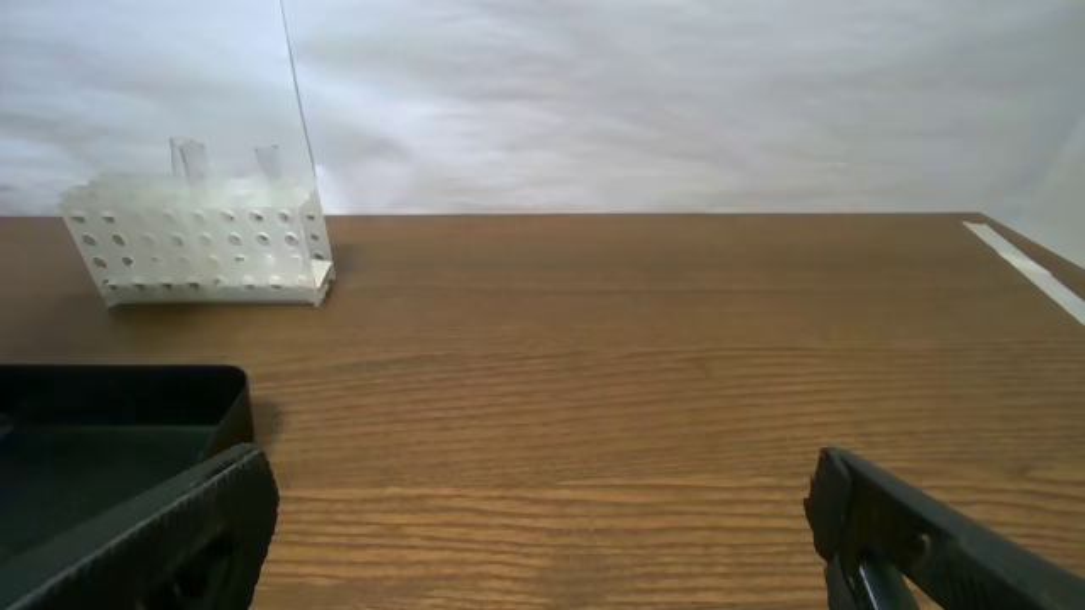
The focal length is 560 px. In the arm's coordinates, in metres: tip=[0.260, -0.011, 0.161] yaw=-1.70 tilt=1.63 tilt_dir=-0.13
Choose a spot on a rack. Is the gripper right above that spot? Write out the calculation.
Rack: at (200, 246)
Where the gripper would land: below the picture
Gap right in the picture: about -0.284 m
Gap up in the picture: about 0.303 m
Picture right, in the arm's axes = (cos(yaw), sin(yaw)) = (cos(-1.70), sin(-1.70)) = (-0.129, -0.992)
Picture up, in the arm's axes = (-sin(yaw), cos(yaw)) = (0.992, -0.129)
Move = gap right * picture right + gap up * picture up = -0.284 * (-0.129, -0.992) + 0.303 * (0.992, -0.129) = (0.337, 0.243) m
Goal = tip + move = (0.260, -0.011) + (0.337, 0.243) = (0.597, 0.232) m
Distance to move = sqrt(0.337^2 + 0.243^2) = 0.415 m
Lined up (within 0.02 m)? 0.415 >= 0.02, so no
